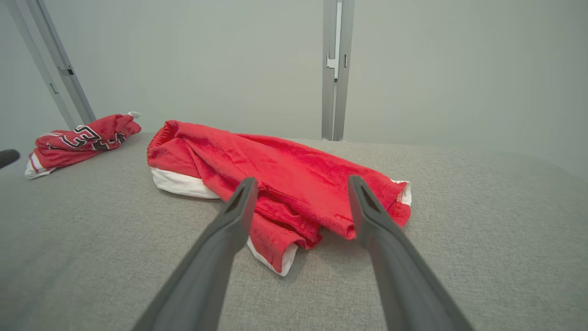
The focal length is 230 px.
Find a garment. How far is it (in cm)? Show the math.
Pixel: (66, 147)
Edge pixels: (76, 128), (88, 158)
Apparent size = sqrt((88 - 76)^2 + (158 - 128)^2) = 32 px
Real size ≈ 6.1 cm
Distance = focal length * real size / apparent size = 230 * 6.1 / 32 = 43.8 cm
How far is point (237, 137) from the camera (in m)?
0.318
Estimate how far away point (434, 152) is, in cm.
41.1
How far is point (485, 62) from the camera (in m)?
0.581
